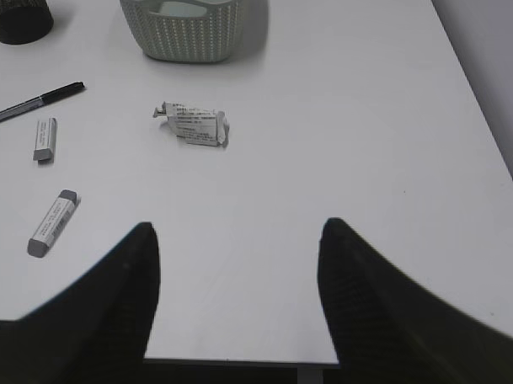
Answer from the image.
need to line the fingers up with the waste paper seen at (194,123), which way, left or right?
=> left
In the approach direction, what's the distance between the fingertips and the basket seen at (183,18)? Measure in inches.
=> about 15.5 in
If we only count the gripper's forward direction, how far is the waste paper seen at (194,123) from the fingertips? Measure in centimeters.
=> about 30.8 cm
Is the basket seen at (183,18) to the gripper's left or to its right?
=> left
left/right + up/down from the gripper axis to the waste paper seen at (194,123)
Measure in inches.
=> left: 1.7 in / down: 2.5 in
